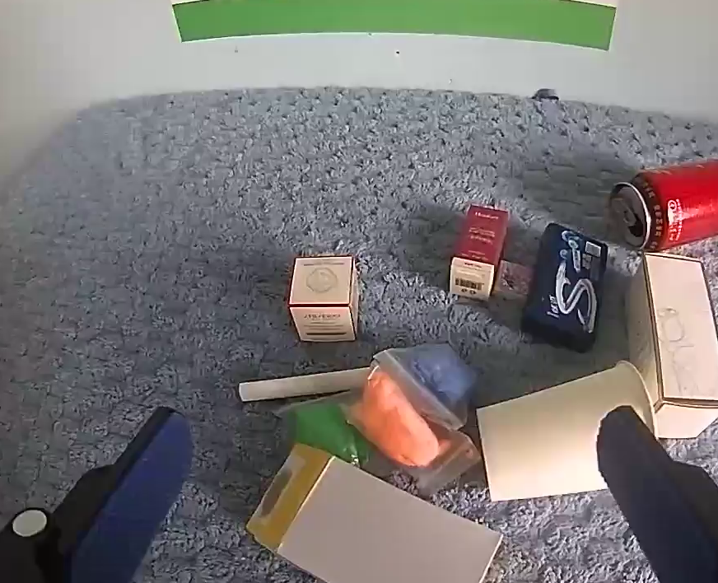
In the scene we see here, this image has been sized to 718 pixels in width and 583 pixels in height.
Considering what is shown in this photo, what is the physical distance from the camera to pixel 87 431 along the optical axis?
12.34 inches

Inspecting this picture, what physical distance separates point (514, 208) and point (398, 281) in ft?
0.400

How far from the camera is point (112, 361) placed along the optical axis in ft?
1.144

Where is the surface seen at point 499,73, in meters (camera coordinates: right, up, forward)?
(0.151, 0.240, 0.506)

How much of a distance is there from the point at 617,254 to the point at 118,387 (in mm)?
391

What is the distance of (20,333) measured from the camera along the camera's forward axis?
1.227 ft

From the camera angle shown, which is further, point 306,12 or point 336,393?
point 306,12

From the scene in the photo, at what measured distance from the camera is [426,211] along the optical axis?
0.410m

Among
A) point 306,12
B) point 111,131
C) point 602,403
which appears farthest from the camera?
point 111,131

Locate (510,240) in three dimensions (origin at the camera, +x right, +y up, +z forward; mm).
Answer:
(118, 40, 383)

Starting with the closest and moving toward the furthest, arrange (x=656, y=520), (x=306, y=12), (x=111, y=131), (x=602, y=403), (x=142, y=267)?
(x=656, y=520), (x=602, y=403), (x=142, y=267), (x=306, y=12), (x=111, y=131)

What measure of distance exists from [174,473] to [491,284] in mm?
275

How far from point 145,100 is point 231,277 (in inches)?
14.61

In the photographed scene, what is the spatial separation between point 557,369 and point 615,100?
360 mm

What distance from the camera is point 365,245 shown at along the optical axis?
1.290 feet

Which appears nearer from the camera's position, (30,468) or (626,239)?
(30,468)

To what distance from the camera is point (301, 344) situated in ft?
1.127

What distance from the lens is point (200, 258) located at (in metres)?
0.403

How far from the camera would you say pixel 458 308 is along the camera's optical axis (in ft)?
1.145

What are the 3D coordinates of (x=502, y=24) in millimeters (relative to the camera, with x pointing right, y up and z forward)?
(145, 277, 459)

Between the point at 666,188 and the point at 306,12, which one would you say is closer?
the point at 666,188

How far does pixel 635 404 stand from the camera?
0.218m

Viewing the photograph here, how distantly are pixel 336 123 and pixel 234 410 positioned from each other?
315 mm
